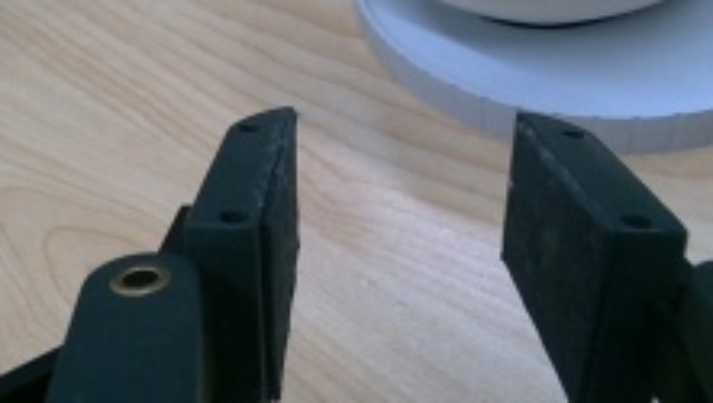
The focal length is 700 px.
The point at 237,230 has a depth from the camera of 7.6cm.
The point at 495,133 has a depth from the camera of 20.3cm.
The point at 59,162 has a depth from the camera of 22.7cm.
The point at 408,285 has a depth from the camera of 18.1cm.
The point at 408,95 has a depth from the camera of 21.8cm.
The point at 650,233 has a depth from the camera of 7.6cm.
